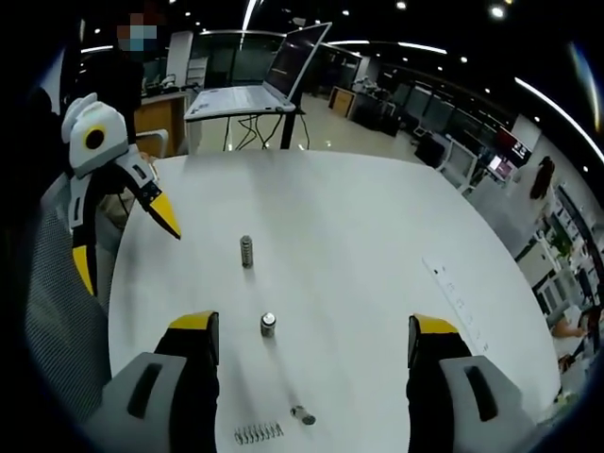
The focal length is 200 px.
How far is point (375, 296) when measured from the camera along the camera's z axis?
29.1 cm

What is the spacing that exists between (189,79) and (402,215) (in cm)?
621.1

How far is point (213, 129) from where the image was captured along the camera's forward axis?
2.45 m

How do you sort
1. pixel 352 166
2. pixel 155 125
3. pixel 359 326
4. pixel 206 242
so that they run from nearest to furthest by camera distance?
pixel 359 326
pixel 206 242
pixel 352 166
pixel 155 125

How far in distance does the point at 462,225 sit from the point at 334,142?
106.88 inches

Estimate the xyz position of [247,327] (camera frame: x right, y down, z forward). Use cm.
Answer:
(-7.7, 11.9, 21.9)

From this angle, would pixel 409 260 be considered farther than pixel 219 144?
No

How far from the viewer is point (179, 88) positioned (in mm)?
1307

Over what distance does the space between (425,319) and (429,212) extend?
535 mm

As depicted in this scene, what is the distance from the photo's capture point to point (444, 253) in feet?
1.34

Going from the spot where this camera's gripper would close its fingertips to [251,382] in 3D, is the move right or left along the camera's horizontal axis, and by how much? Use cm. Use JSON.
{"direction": "left", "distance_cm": 7.0}

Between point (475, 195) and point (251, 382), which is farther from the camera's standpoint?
point (475, 195)

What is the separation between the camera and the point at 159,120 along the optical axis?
4.329 feet

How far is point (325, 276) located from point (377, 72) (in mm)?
5899

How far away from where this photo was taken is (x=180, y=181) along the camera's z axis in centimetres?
37.4

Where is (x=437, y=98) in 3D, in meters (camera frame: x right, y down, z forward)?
(3.233, -3.357, 3.451)

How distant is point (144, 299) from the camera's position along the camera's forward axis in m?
0.19

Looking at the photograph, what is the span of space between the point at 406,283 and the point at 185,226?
40.1 cm

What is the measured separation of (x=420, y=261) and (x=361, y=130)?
167.20 inches

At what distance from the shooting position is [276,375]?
0.18m

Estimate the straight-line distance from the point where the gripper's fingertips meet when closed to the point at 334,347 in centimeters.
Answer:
13.4

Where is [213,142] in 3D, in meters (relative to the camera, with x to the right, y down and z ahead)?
(-1.218, -1.117, 2.150)

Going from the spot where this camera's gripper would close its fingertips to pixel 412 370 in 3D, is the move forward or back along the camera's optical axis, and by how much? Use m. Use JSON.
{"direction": "back", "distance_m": 0.058}

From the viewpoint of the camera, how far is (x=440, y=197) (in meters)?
0.63

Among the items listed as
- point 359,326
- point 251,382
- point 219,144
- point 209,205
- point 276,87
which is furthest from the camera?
point 219,144

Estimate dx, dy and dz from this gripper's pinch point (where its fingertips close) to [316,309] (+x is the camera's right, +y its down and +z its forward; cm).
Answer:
(0.5, 4.5, 13.3)

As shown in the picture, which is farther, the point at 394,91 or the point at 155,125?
the point at 394,91
